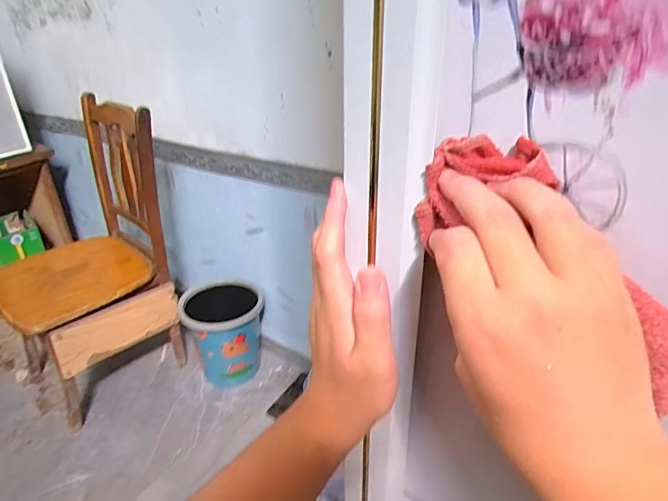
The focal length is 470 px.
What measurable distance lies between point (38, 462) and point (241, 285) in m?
0.72

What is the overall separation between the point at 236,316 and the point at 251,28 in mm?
798

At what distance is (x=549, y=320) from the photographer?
0.22 metres

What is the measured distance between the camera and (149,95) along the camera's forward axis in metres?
1.43

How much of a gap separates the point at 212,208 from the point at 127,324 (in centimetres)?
44.0

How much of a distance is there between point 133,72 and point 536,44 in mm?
1486

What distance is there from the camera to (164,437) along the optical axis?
129.4cm

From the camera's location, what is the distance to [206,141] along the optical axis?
1342 mm

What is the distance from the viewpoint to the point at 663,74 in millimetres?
228

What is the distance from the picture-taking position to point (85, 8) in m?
1.45

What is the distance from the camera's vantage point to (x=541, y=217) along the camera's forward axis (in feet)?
0.77

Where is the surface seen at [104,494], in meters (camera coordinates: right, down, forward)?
(-0.577, 0.613, 1.135)

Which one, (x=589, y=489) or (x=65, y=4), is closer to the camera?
(x=589, y=489)

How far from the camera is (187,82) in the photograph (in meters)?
1.32

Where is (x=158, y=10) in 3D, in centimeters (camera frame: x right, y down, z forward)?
(-49.1, -67.0, 127.3)

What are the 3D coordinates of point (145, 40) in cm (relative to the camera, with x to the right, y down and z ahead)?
(-56.5, -62.6, 135.6)

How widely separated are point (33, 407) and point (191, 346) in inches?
19.65

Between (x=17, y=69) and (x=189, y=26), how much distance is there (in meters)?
1.10

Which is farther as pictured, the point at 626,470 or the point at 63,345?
the point at 63,345

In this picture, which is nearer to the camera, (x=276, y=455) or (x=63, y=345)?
(x=276, y=455)

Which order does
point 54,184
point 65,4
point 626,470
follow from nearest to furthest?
point 626,470
point 65,4
point 54,184

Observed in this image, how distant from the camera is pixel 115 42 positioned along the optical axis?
1.45 metres

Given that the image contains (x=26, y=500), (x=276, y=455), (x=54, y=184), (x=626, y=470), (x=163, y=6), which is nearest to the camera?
(x=626, y=470)
